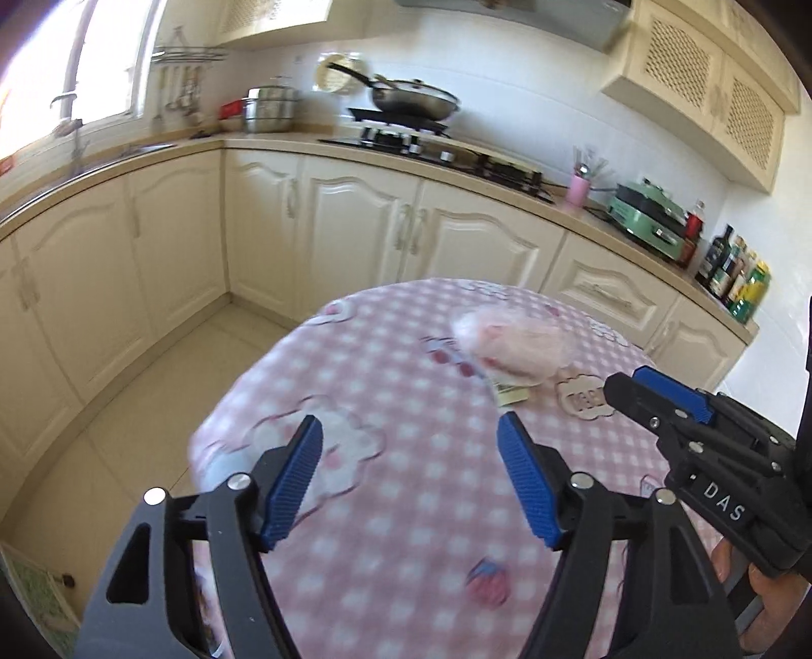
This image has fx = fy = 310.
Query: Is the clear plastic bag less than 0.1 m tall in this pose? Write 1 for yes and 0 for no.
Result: 1
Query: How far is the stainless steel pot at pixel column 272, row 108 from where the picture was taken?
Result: 1.032 m
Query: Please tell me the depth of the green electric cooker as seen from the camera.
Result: 0.692 m
